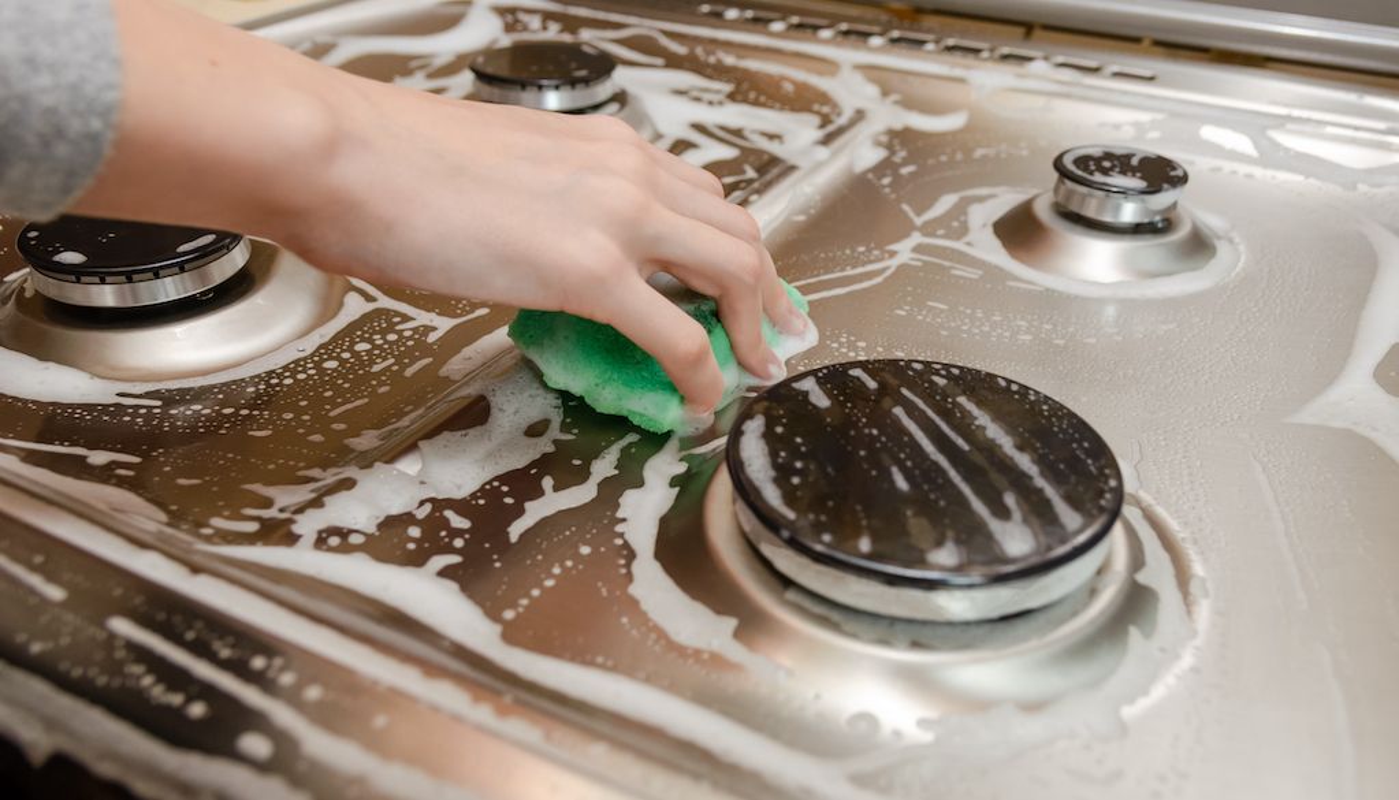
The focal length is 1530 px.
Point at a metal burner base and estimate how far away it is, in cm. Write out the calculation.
Location: (1102, 246)
Opposite edges: (996, 235), (1212, 255)
Size in the image = sqrt((1212 - 996)^2 + (255 - 235)^2) = 217 px
True size ≈ 8.1 cm
Depth = focal length * true size / size in the image = 1530 * 8.1 / 217 = 57.1 cm
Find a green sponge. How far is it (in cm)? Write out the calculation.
Location: (632, 365)
Opposite edges: (532, 360), (811, 343)
Size in the image = sqrt((811 - 532)^2 + (360 - 343)^2) = 280 px
True size ≈ 8.4 cm
Depth = focal length * true size / size in the image = 1530 * 8.4 / 280 = 45.9 cm
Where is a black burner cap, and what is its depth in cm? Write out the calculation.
Location: (923, 475)
Opposite edges: (728, 449), (1119, 497)
Size in the image = sqrt((1119 - 728)^2 + (497 - 449)^2) = 394 px
True size ≈ 10.4 cm
Depth = focal length * true size / size in the image = 1530 * 10.4 / 394 = 40.4 cm
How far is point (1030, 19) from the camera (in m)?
0.755
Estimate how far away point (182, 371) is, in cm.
49.1
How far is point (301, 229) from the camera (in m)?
0.400
